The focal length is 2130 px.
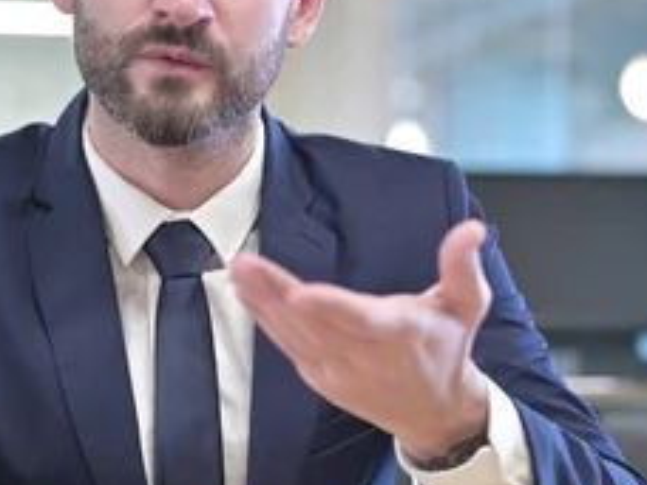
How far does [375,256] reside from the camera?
1927mm

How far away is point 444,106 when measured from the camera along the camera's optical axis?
11343 millimetres

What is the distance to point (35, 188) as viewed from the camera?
6.23ft

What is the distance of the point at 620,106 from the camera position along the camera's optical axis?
9.66 metres

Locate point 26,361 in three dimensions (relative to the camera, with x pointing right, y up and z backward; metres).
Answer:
(-0.25, -0.10, -1.80)

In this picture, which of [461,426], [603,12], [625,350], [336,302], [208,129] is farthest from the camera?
[603,12]

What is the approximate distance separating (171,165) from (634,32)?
7.86 metres

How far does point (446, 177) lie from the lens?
2.01 m

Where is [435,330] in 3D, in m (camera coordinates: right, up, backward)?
(0.07, -0.06, -1.36)

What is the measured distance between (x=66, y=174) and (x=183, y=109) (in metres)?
0.15

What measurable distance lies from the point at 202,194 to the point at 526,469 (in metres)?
0.46

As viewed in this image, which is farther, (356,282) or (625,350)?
(625,350)

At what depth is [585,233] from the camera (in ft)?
14.7

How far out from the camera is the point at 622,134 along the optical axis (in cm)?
967

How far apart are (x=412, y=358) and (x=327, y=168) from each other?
621 mm

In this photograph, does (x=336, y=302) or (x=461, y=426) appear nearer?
(x=336, y=302)

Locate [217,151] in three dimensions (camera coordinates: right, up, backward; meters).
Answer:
(-0.09, 0.08, -1.89)

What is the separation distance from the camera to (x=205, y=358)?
1.84 meters

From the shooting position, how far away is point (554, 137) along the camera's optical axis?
409 inches

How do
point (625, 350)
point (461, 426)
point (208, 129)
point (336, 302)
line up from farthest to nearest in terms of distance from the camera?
point (625, 350) → point (208, 129) → point (461, 426) → point (336, 302)

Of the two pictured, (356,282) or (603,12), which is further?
(603,12)

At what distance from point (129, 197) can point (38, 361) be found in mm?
184

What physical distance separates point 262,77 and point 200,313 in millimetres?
213
